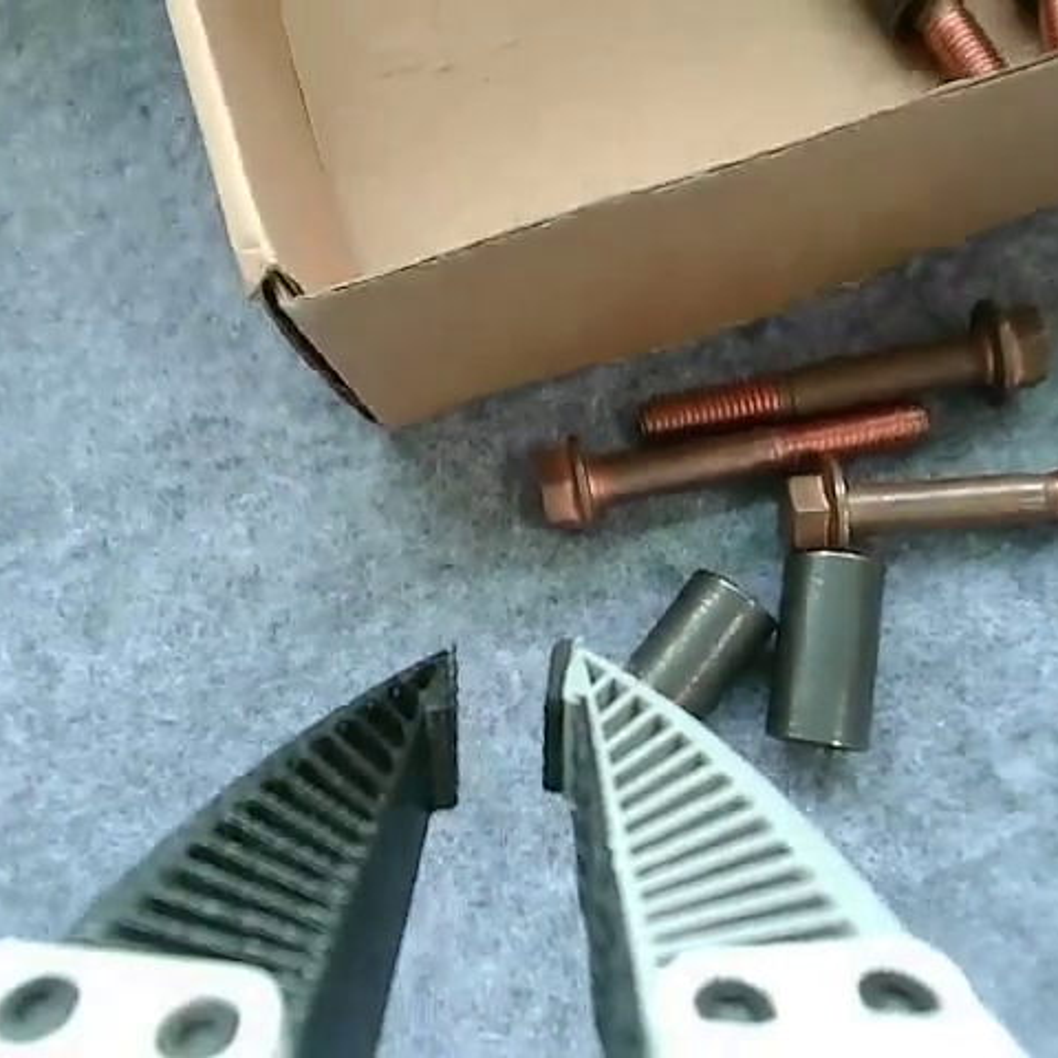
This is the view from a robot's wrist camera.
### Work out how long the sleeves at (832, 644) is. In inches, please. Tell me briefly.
End to end, the sleeves at (832, 644) spans about 1.3 in.

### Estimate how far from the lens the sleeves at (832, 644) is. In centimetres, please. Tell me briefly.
From the viewpoint of this photo, the sleeves at (832, 644) is 17.1 cm away.

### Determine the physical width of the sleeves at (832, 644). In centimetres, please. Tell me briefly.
The real width of the sleeves at (832, 644) is roughly 1.7 cm.

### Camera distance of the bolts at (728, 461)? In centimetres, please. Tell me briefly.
Relative to the camera, the bolts at (728, 461) sits at a depth of 18.8 cm.

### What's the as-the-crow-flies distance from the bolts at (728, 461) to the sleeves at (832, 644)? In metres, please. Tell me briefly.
The straight-line distance between the bolts at (728, 461) and the sleeves at (832, 644) is 0.039 m.

